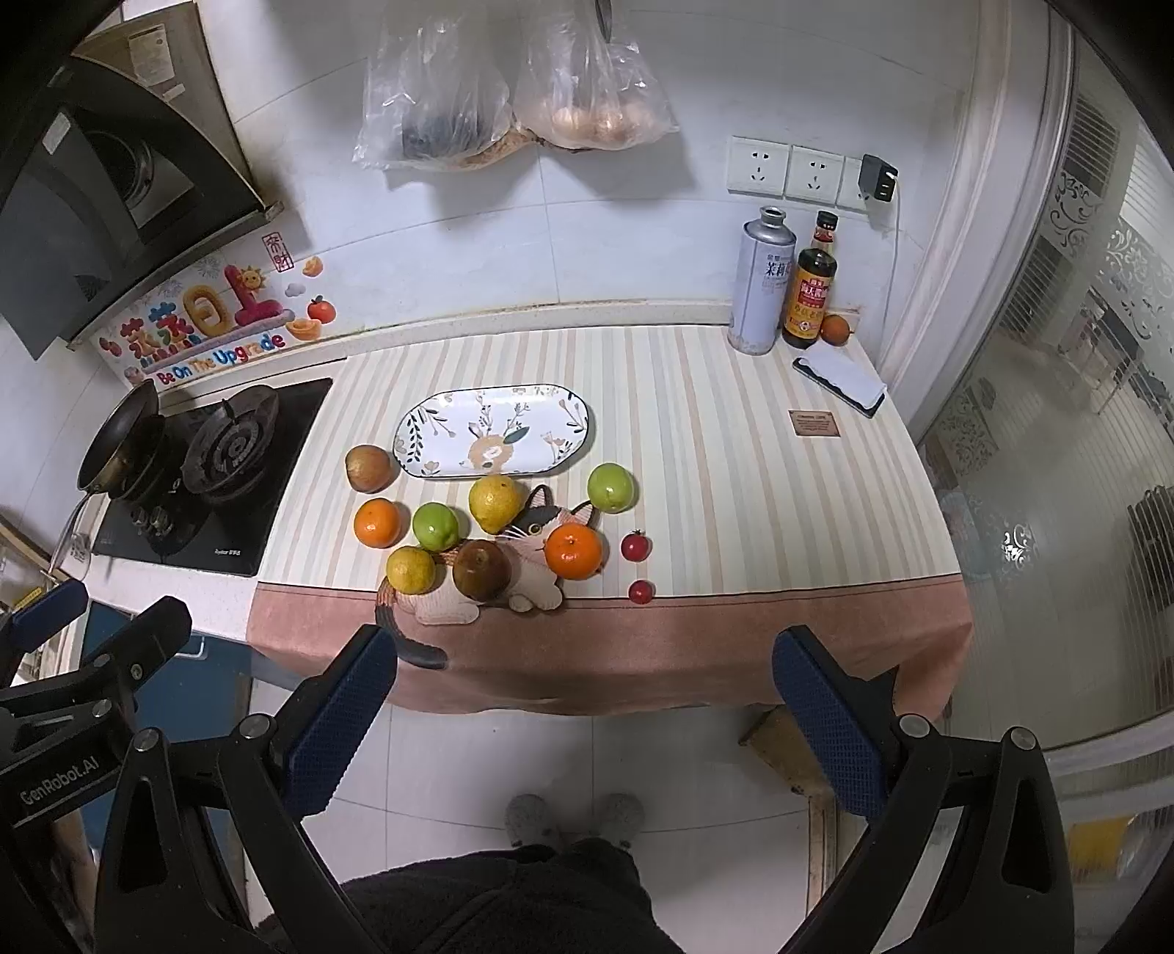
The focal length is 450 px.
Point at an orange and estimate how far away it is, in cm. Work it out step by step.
Pixel: (572, 548)
Endpoints: (544, 551), (602, 551)
Size in pixels = 602 − 544 = 58 px
Actual size ≈ 6.3 cm
Distance = focal length × actual size ÷ size in pixels = 450 × 6.3 ÷ 58 = 48.9 cm
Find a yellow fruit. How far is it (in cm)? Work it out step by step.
Pixel: (495, 498)
Endpoints: (475, 519), (513, 481)
Size in pixels = √((513 − 475)² + (519 − 481)²) = 54 px
Actual size ≈ 6.2 cm
Distance = focal length × actual size ÷ size in pixels = 450 × 6.2 ÷ 54 = 51.7 cm
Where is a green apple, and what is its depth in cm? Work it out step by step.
Pixel: (609, 485)
Endpoints: (611, 463), (611, 513)
Size in pixels = 513 − 463 = 50 px
Actual size ≈ 5.8 cm
Distance = focal length × actual size ÷ size in pixels = 450 × 5.8 ÷ 50 = 52.2 cm
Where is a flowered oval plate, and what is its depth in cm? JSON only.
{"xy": [523, 428], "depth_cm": 62.3}
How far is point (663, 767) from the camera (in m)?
1.03
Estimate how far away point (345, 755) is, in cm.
7.8
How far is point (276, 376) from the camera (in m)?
0.79
